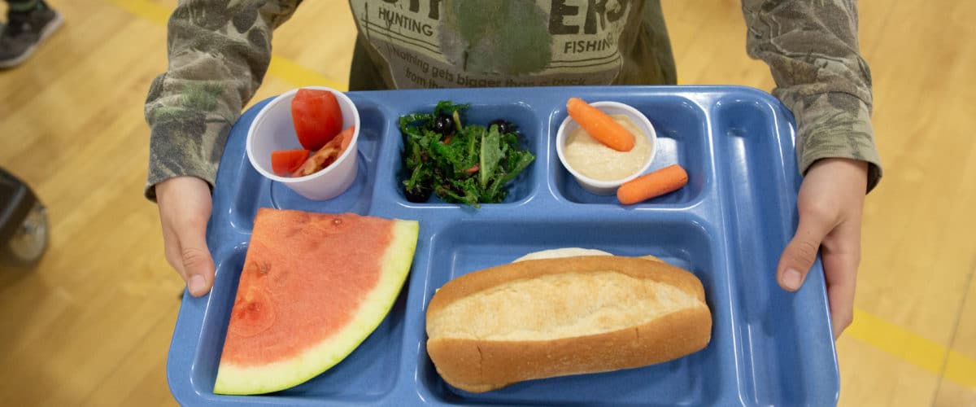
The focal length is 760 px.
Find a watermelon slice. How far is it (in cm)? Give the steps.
Pixel: (309, 295)
Opposite edges: (214, 391), (385, 220)
Apparent span = √((385 − 214)² + (391 − 220)²) = 242 px
Actual span ≈ 14.0 cm
Distance = focal length × actual span / apparent span = 760 × 14.0 / 242 = 44.0 cm
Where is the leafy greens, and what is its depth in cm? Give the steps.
Pixel: (459, 157)
Opposite edges: (403, 145), (521, 171)
Apparent span = √((521 − 403)² + (171 − 145)²) = 121 px
Actual span ≈ 7.6 cm
Distance = focal length × actual span / apparent span = 760 × 7.6 / 121 = 47.7 cm
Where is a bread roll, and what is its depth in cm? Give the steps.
Pixel: (563, 320)
Opposite edges: (429, 334), (706, 304)
Apparent span = √((706 − 429)² + (334 − 304)²) = 279 px
Actual span ≈ 14.9 cm
Distance = focal length × actual span / apparent span = 760 × 14.9 / 279 = 40.6 cm
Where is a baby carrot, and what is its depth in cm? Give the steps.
Pixel: (652, 185)
Opposite edges: (616, 197), (687, 172)
Apparent span = √((687 − 616)² + (197 − 172)²) = 75 px
Actual span ≈ 4.5 cm
Distance = focal length × actual span / apparent span = 760 × 4.5 / 75 = 45.6 cm
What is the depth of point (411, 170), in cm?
49.6
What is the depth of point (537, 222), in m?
0.465
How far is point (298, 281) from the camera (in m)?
0.445
